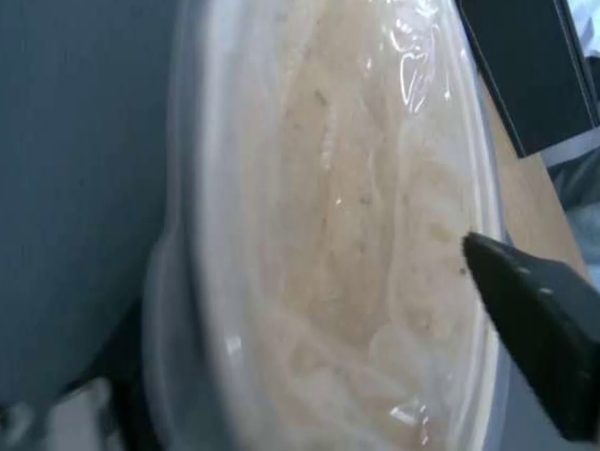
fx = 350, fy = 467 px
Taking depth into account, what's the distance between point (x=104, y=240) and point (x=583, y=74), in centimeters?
Approximately 48.3cm
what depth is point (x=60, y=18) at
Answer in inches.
Approximately 4.5in
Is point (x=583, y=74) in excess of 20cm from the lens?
Yes
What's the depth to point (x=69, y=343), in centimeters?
Approximately 9.9cm
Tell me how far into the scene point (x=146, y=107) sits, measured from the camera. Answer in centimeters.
Approximately 12.8cm
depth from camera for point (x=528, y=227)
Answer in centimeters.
Approximately 44.3cm
